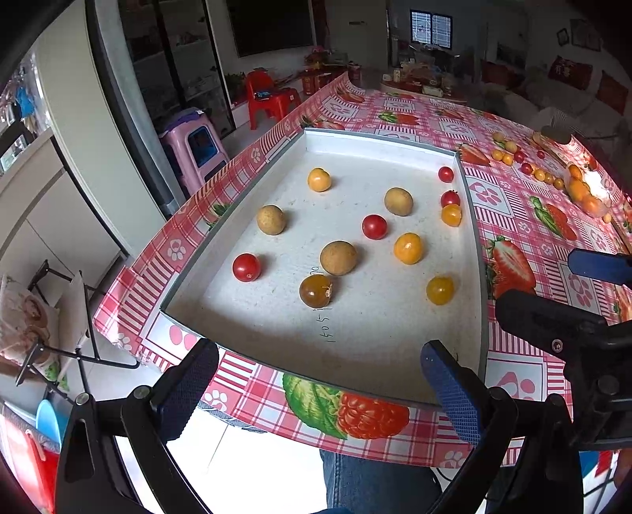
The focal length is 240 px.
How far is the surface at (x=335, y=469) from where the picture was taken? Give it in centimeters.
The surface at (x=335, y=469) is at a depth of 22.2 cm.
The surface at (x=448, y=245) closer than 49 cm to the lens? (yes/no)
Yes.
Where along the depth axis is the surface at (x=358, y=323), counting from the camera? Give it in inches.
The surface at (x=358, y=323) sits 6.4 in from the camera.
